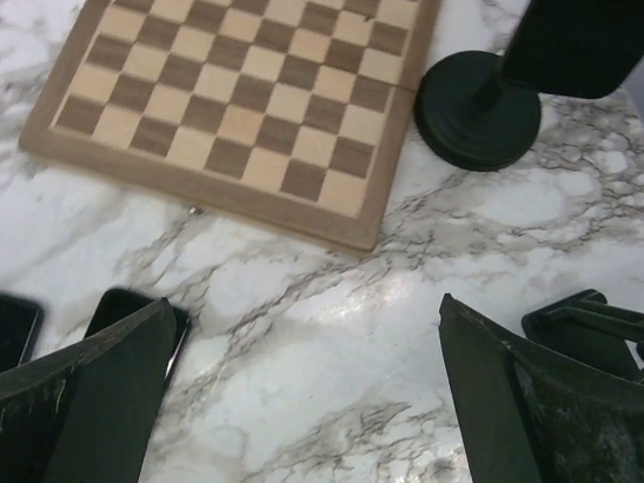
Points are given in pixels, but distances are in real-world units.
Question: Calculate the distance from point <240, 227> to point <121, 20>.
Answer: About 8.0 in.

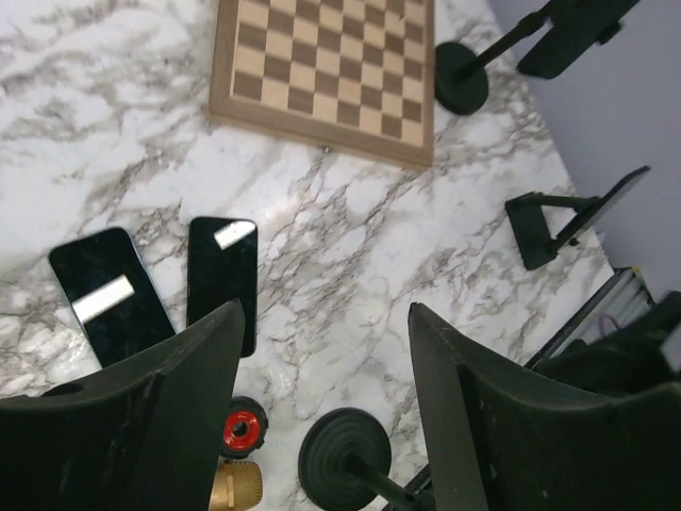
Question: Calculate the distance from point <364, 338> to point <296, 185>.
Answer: About 7.9 in.

